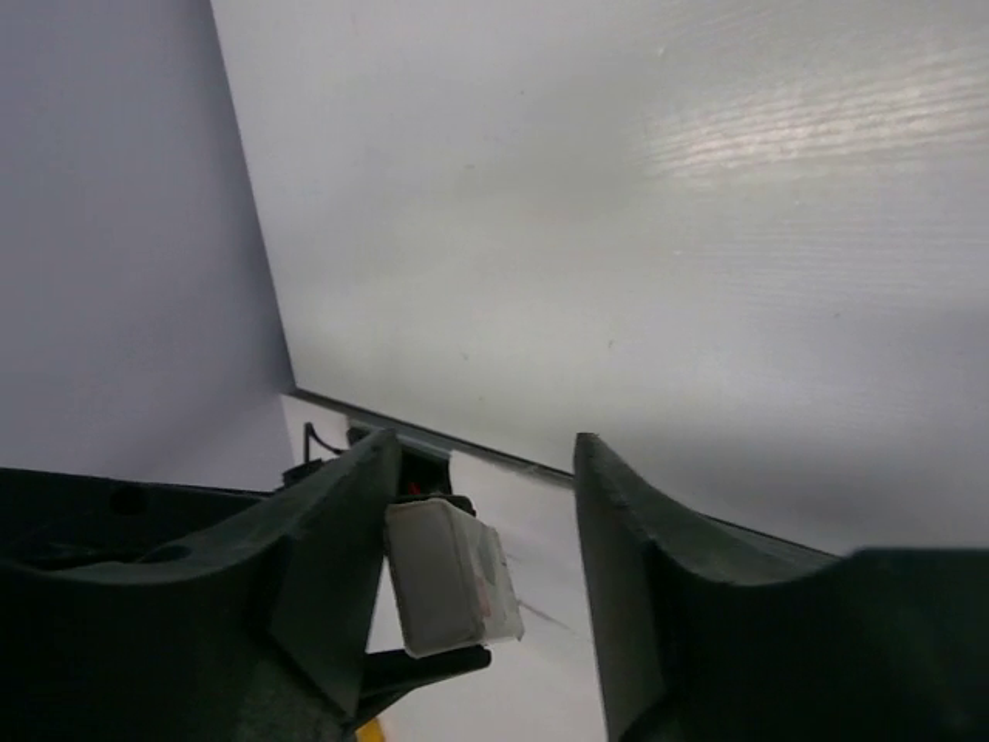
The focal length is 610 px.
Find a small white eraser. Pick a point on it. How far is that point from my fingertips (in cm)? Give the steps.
Where the fingertips would meet: at (484, 444), depth ≈ 14.9 cm
Small white eraser: at (455, 595), depth ≈ 13.3 cm
Ahead = object depth − fingertip depth = 13.3 − 14.9 = -1.6 cm
Right of the fingertips ≈ -0.6 cm
Down from the fingertips ≈ 3.1 cm
Straight-line distance = √(ahead² + right² + down²) = √((-1.6)² + (-0.6)² + 3.1²) = 3.5 cm
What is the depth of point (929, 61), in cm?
24.5
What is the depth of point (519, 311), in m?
0.47
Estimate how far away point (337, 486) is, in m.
0.10
